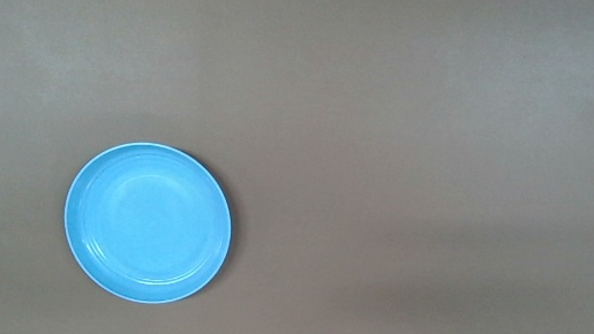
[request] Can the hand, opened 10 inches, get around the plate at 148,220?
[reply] Yes
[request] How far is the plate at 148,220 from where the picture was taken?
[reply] ~0.55 metres
